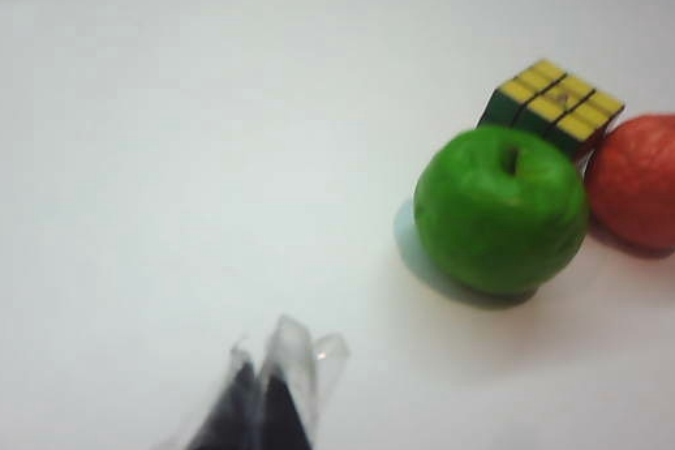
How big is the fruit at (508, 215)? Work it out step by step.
Physical size ≈ 7.6 cm
Edges: (429, 163), (571, 257)
Size in the image = √((571 - 429)² + (257 - 163)²) = 170 px
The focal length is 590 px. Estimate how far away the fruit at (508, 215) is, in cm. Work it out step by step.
Distance from the camera = focal length × physical size / size in the image = 590 × 7.6 / 170 = 26.4 cm
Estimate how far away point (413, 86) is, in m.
0.426
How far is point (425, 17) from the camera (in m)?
0.501
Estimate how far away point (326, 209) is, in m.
0.326
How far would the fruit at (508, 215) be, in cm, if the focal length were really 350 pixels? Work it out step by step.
Distance from the camera = focal length × physical size / size in the image = 350 × 7.6 / 170 = 15.6 cm
